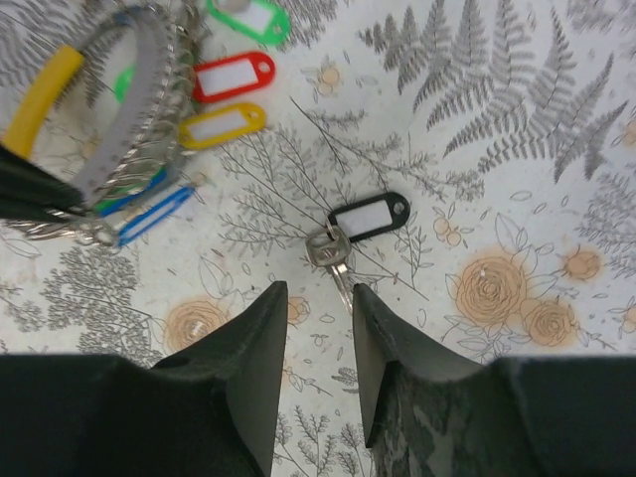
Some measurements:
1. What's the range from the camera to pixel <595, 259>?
0.225 m
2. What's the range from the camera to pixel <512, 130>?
0.219 m
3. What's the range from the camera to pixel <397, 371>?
0.069 m
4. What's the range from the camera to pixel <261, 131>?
0.216 m
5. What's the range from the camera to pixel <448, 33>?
0.215 m
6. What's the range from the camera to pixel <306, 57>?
0.214 m
